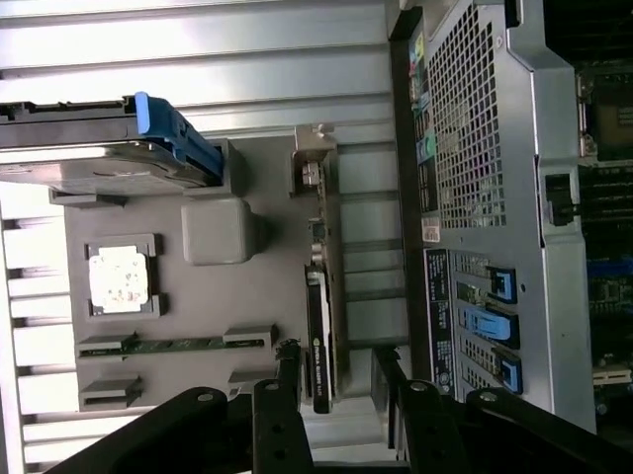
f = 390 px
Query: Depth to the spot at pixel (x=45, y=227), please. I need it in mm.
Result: About 310 millimeters.
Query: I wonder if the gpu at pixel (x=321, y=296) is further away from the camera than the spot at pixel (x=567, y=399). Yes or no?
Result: Yes.
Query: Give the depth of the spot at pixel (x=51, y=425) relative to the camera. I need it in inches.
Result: Roughly 12.5 inches from the viewpoint.
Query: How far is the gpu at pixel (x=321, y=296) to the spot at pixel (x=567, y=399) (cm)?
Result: I'd say 13.0 centimeters.
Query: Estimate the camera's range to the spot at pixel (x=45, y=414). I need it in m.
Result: The spot at pixel (x=45, y=414) sits about 0.317 meters away.
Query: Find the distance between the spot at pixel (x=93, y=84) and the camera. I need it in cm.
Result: The spot at pixel (x=93, y=84) sits about 30.9 centimeters away.
